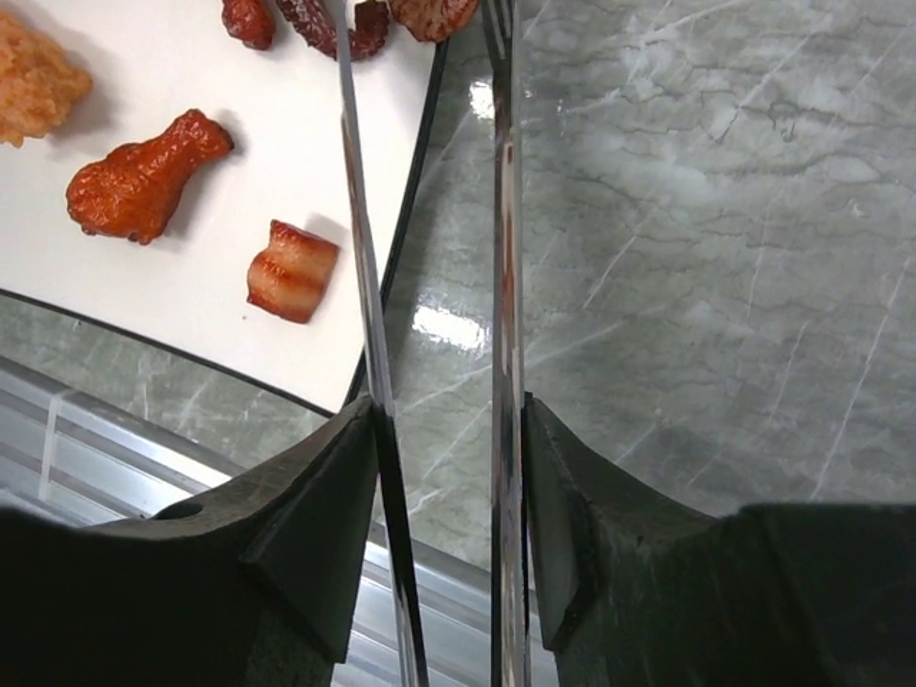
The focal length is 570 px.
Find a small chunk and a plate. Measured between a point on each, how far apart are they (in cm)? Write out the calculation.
Small chunk: at (292, 272), depth ~ 20.2 cm
Plate: at (186, 57), depth ~ 22.2 cm
Gap in the image plane ~ 10.1 cm
Depth gap = 22.2 - 20.2 = 2.0 cm
Straight-line distance = sqrt(gap in the image plane**2 + depth gap**2) = sqrt(10.1**2 + 2.0**2) = 10.3 cm
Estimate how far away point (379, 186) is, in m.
0.207
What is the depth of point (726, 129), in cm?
18.7
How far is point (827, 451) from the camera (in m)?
0.196
